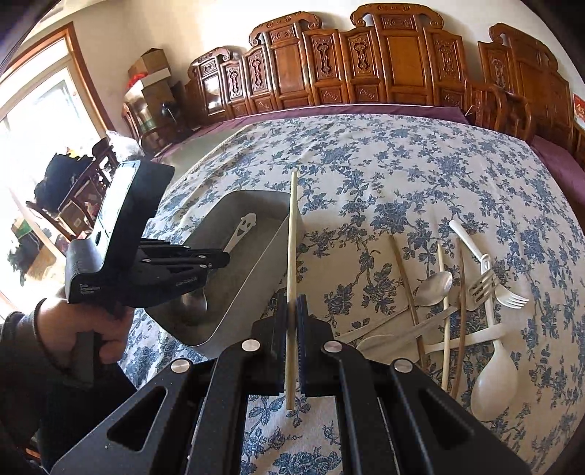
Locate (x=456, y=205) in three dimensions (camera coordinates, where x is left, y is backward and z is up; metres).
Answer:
(-0.239, -0.258, 0.060)

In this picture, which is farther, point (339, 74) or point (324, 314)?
point (339, 74)

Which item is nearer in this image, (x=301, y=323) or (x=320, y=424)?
(x=301, y=323)

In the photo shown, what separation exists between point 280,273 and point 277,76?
57.30 inches

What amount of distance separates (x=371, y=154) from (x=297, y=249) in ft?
0.868

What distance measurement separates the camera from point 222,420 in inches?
1.77

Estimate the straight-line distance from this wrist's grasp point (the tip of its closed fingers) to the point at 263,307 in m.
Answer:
0.110

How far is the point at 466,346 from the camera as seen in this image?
0.480ft

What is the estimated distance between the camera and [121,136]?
140.2cm

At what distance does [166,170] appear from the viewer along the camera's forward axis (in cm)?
13.4

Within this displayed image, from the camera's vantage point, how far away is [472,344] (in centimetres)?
13.7

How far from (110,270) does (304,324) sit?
13.0 centimetres

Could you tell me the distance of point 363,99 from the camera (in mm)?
1025

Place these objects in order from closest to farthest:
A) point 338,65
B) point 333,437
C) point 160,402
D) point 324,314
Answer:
point 160,402
point 333,437
point 324,314
point 338,65

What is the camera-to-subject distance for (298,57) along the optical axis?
1.020m

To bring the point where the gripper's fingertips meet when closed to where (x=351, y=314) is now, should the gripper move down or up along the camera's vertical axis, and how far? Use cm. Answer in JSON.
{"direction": "down", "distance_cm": 2.9}

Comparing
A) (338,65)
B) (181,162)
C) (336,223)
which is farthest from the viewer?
(338,65)

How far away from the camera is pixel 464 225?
0.231 m

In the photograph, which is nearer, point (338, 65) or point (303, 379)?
point (303, 379)

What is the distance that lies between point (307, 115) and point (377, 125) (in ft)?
2.161

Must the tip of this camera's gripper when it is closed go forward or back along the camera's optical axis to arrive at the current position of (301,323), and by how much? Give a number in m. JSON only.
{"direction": "back", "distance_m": 0.031}

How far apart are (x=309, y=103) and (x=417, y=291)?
1356mm

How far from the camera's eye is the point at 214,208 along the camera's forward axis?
0.983ft

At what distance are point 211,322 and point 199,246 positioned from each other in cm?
10.4

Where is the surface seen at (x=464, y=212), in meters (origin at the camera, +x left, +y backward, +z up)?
(-0.245, -0.245, 0.049)

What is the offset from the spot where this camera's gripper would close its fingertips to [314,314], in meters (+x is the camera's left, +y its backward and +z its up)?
(-0.022, -0.090, -0.031)

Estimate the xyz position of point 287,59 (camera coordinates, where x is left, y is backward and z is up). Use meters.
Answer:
(0.023, -1.052, 1.177)
